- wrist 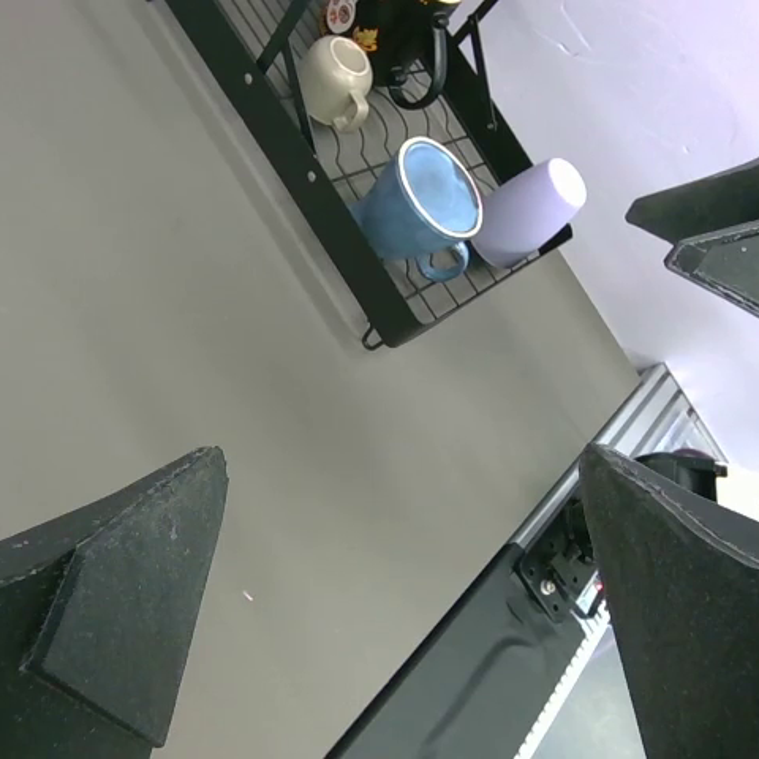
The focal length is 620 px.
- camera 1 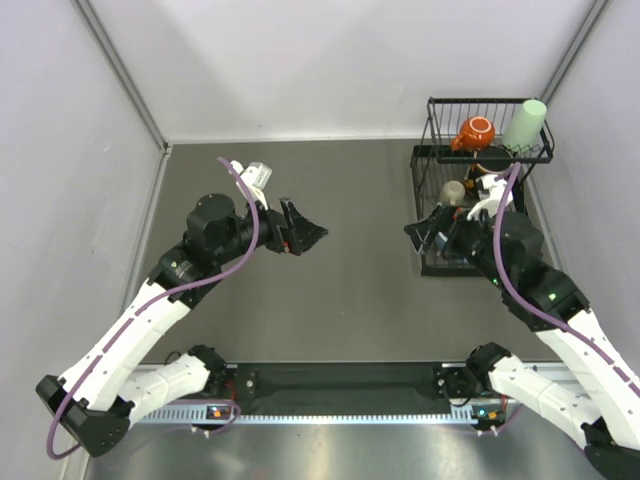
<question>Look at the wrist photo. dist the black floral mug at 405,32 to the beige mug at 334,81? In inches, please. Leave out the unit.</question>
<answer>3.9</answer>
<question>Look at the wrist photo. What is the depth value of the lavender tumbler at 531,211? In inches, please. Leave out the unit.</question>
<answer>23.4</answer>
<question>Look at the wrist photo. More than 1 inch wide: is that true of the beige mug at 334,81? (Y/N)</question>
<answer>Y</answer>
